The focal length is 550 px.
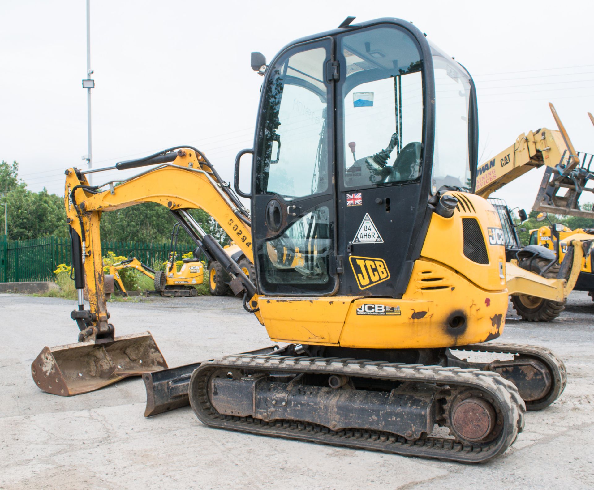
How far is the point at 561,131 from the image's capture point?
11.5 m

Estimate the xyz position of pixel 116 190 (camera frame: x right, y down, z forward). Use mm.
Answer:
(-1912, -578, 5887)

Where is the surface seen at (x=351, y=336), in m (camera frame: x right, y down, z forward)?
(0.39, 0.65, 3.90)

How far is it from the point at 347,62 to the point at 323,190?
958mm

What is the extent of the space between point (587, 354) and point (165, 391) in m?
5.39

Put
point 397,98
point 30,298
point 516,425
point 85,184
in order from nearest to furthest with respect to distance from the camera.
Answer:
1. point 516,425
2. point 397,98
3. point 85,184
4. point 30,298

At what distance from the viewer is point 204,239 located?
5.54 m

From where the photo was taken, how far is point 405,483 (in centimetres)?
313

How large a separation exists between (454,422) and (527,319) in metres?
7.88

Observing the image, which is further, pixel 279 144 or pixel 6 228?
pixel 6 228

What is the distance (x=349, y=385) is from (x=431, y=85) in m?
2.17

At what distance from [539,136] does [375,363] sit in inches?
381

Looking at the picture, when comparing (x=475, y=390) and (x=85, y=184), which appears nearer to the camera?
(x=475, y=390)

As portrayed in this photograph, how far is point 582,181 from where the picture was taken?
11.6m

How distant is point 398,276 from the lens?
3785mm

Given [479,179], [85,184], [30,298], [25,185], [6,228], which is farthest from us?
[25,185]

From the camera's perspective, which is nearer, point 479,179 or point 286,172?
point 286,172

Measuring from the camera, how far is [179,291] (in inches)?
691

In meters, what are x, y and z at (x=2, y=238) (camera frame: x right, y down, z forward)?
(-13.44, -0.31, 25.33)

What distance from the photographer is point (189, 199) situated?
207 inches

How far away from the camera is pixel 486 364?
4.83 m

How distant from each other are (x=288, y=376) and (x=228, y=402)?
518 millimetres

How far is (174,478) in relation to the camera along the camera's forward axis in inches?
130
